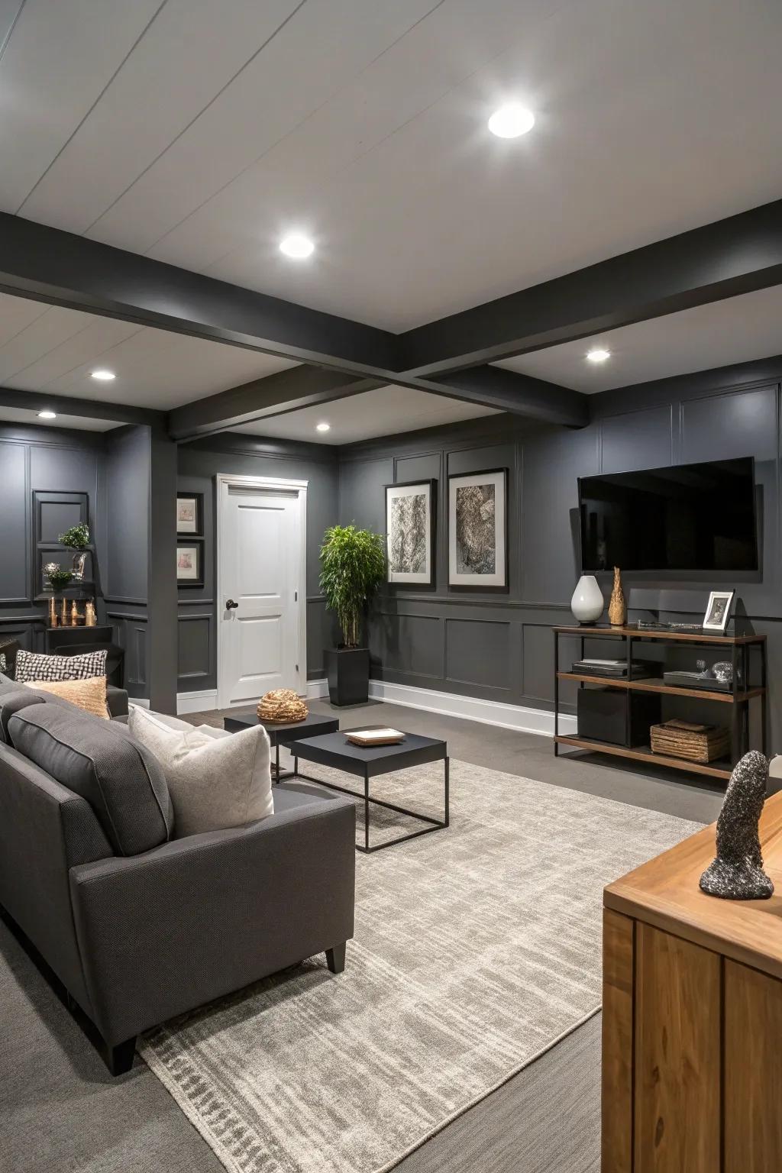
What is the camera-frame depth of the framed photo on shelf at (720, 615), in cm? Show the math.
Opposite edges: (722, 591), (713, 632)
Actual span across the line of sight ≈ 25.5 cm
Span in the image = √((722 − 713)² + (632 − 591)²) = 42 px
Focal length ≈ 740 px
Depth = focal length × actual span ÷ span in the image = 740 × 25.5 ÷ 42 = 449.3 cm
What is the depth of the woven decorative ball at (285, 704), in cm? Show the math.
Opposite edges: (256, 707), (307, 707)
Actual span across the line of sight ≈ 27.4 cm
Span in the image = 307 − 256 = 51 px
Depth = focal length × actual span ÷ span in the image = 740 × 27.4 ÷ 51 = 397.6 cm
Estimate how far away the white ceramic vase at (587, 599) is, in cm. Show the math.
Opposite edges: (587, 574), (587, 623)
Actual span across the line of sight ≈ 34.0 cm
Span in the image = 623 − 574 = 49 px
Depth = focal length × actual span ÷ span in the image = 740 × 34.0 ÷ 49 = 513.5 cm
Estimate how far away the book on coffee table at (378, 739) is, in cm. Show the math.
Opposite edges: (348, 740), (404, 735)
Actual span across the line of sight ≈ 27.3 cm
Span in the image = √((404 − 348)² + (740 − 735)²) = 56 px
Depth = focal length × actual span ÷ span in the image = 740 × 27.3 ÷ 56 = 360.8 cm
